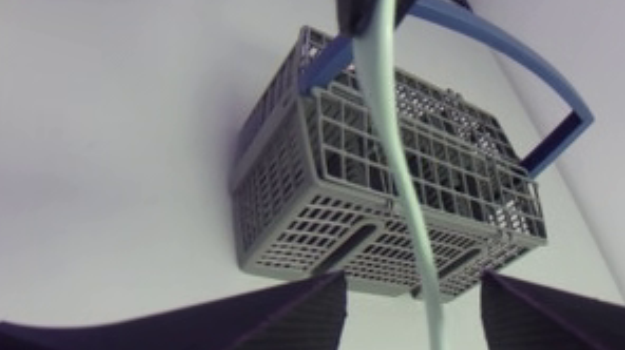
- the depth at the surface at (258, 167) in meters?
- 0.335 m
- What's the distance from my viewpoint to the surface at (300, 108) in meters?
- 0.295 m
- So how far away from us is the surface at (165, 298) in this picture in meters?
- 0.298 m
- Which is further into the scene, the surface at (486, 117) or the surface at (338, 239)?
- the surface at (486, 117)
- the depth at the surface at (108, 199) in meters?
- 0.316 m
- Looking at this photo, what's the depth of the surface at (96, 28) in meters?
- 0.397 m
